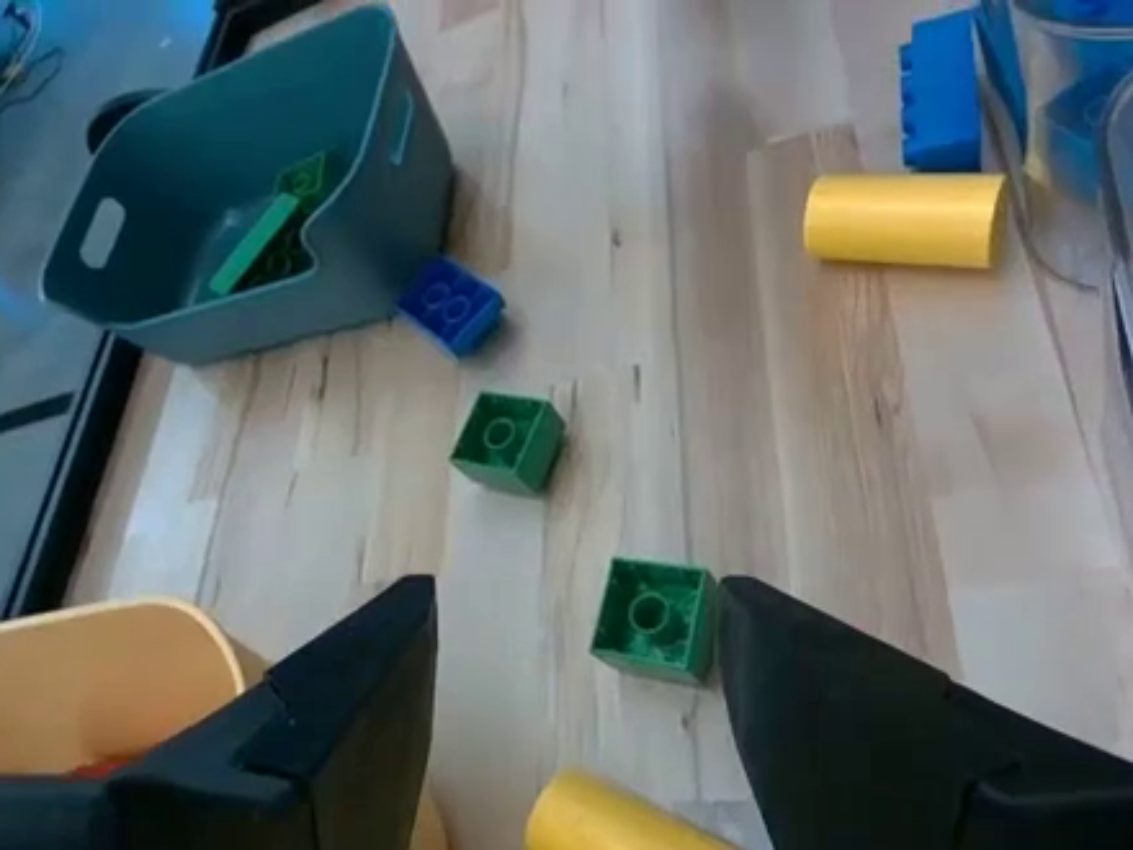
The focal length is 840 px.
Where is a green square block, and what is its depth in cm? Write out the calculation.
Location: (508, 446)
Edges: (464, 426), (557, 457)
Size in pixels = sqrt((557 - 464)**2 + (457 - 426)**2) = 98 px
True size ~ 3.9 cm
Distance from the camera = focal length * true size / size in pixels = 840 * 3.9 / 98 = 33.4 cm
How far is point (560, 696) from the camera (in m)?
0.283
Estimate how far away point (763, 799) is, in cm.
9.2
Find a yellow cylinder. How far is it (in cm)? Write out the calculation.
Location: (879, 217)
Edges: (807, 215), (1000, 222)
Size in pixels = sqrt((1000 - 807)**2 + (222 - 215)**2) = 193 px
True size ~ 6.1 cm
Distance from the camera = focal length * true size / size in pixels = 840 * 6.1 / 193 = 26.5 cm
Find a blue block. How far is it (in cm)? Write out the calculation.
Location: (451, 305)
Edges: (431, 334), (475, 277)
Size in pixels = sqrt((475 - 431)**2 + (334 - 277)**2) = 72 px
True size ~ 3.2 cm
Distance from the camera = focal length * true size / size in pixels = 840 * 3.2 / 72 = 37.3 cm
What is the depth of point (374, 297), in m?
0.389
